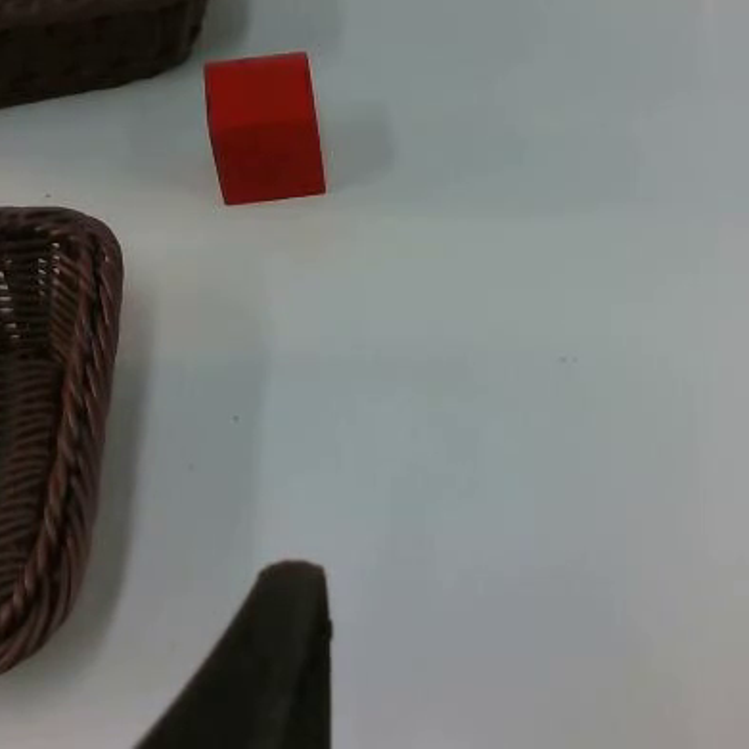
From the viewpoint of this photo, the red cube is 53.3 cm away.
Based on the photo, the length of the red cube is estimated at 6.7 cm.
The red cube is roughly 4.7 cm across.
